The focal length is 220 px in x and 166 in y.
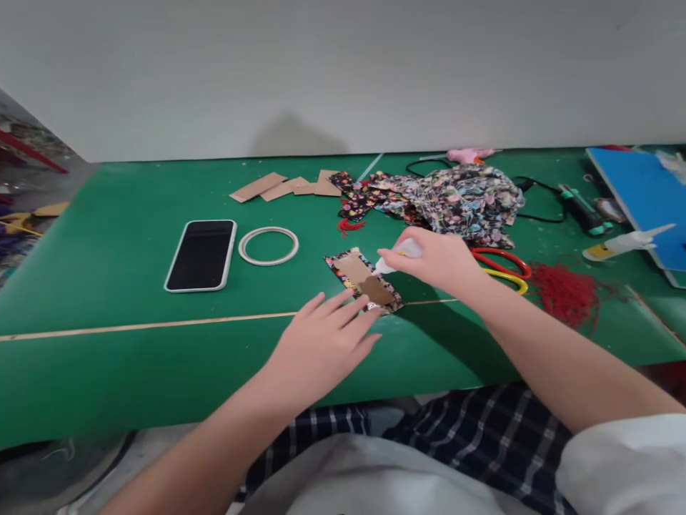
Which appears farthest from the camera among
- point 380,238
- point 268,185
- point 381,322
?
point 268,185

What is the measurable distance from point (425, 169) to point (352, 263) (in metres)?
0.339

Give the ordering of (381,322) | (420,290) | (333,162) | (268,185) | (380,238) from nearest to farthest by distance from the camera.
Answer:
(381,322) < (420,290) < (380,238) < (268,185) < (333,162)

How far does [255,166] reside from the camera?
18.33 inches

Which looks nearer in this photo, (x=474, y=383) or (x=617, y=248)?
(x=474, y=383)

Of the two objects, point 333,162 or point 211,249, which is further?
point 333,162

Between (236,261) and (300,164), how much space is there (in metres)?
0.312

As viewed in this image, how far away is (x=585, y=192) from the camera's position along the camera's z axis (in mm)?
465

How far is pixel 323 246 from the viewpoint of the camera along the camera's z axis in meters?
0.353

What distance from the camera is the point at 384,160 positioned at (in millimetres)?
507

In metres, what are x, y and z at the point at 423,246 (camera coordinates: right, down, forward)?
(0.081, -0.015, 0.225)

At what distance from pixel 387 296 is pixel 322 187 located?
29.5 cm

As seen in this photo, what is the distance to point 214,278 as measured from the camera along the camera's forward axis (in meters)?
0.303

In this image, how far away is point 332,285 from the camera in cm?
31.2

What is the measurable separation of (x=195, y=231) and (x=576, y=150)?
87.1 cm

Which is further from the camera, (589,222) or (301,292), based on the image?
(589,222)

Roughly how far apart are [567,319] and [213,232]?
20.96 inches

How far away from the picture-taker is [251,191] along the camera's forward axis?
0.415m

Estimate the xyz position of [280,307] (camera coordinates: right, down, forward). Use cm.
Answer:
(-8.0, 8.5, 28.7)

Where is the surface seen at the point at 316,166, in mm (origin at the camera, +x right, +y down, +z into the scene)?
(-55, -255, 475)

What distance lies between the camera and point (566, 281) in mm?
331

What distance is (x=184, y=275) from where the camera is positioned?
304 mm

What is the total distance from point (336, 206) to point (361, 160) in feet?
0.620
